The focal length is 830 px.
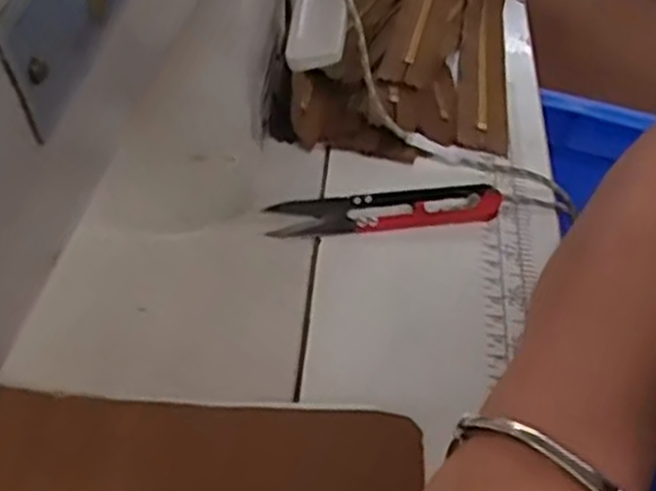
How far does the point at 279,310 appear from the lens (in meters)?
0.339

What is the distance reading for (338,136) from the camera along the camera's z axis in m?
0.404

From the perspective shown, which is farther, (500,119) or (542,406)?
(500,119)

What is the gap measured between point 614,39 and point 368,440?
55.3 cm

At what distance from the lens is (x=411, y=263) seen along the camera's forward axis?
1.186ft

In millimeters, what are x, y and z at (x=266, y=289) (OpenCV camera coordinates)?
(-26, 18, 348)

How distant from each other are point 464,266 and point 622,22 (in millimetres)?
452

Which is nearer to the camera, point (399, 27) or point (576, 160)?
point (399, 27)

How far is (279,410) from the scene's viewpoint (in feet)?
1.011

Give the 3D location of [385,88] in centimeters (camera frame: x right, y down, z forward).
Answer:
(2.9, -7.9, 41.3)

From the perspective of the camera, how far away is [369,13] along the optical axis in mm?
464

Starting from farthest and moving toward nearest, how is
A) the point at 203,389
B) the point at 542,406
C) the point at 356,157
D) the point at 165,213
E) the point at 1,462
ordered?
the point at 356,157, the point at 165,213, the point at 203,389, the point at 1,462, the point at 542,406

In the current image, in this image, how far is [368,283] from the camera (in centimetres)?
35.0

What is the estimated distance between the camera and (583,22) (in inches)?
28.18

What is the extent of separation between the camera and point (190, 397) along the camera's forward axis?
31.1cm

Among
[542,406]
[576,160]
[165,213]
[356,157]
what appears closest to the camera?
[542,406]

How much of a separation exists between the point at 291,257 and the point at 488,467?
0.153 metres

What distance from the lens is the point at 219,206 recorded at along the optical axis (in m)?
0.366

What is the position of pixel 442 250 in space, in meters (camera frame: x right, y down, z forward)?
(0.051, 0.002, 0.367)

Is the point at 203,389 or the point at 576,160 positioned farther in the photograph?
the point at 576,160

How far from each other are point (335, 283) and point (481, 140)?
0.118 meters

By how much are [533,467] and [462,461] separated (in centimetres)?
2.1

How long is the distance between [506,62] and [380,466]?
0.856 ft
